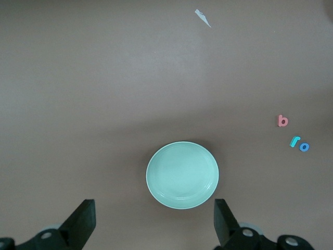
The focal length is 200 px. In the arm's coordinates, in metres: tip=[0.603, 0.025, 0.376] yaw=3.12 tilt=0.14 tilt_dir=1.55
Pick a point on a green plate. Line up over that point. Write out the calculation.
Green plate: pixel (182, 174)
Where the gripper would land: (164, 117)
Error right in the picture: about 0.047 m
Error up in the picture: about -0.159 m
Picture right, in the arm's axes = (cos(yaw), sin(yaw)) = (cos(3.12), sin(3.12)) = (-1.000, 0.022)
Picture up, in the arm's axes = (-sin(yaw), cos(yaw)) = (-0.022, -1.000)
Move = error right * picture right + error up * picture up = 0.047 * (-1.000, 0.022) + (-0.159) * (-0.022, -1.000) = (-0.044, 0.160) m
Target = tip + move = (0.603, 0.025) + (-0.044, 0.160) = (0.559, 0.185) m
Distance to move = sqrt((-0.044)^2 + 0.160^2) = 0.166 m
Already lined up (within 0.02 m)? 0.166 >= 0.02, so no
